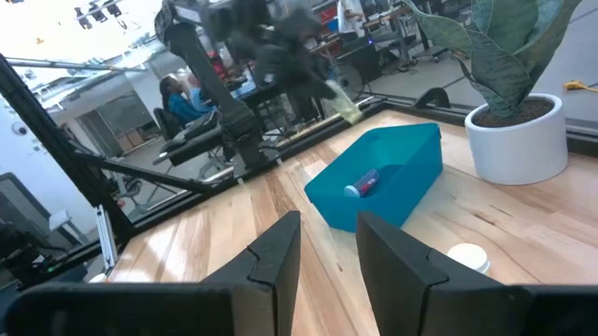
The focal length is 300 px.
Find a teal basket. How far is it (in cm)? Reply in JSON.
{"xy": [397, 150], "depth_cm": 48.6}
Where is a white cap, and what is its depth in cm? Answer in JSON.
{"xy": [465, 253], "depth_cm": 22.6}
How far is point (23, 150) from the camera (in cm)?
309.6
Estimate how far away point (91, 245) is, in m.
0.78
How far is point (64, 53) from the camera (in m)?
3.36
